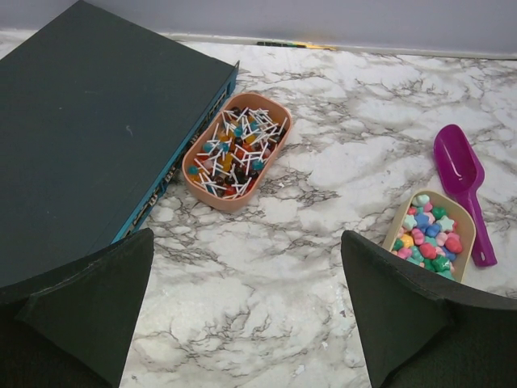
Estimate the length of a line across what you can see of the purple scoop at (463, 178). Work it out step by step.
Physical size ≈ 22.7 cm
Opposite edges: (446, 126), (492, 264)
Size in pixels = √((492 - 446)² + (264 - 126)²) = 145 px
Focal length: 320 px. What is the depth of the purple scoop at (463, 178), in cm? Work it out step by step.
Distance = focal length × physical size / size in pixels = 320 × 22.7 / 145 = 50.1 cm
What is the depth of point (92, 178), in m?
0.387
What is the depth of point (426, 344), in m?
0.073
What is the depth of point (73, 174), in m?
0.385
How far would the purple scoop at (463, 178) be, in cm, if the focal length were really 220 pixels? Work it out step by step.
Distance = focal length × physical size / size in pixels = 220 × 22.7 / 145 = 34.4 cm
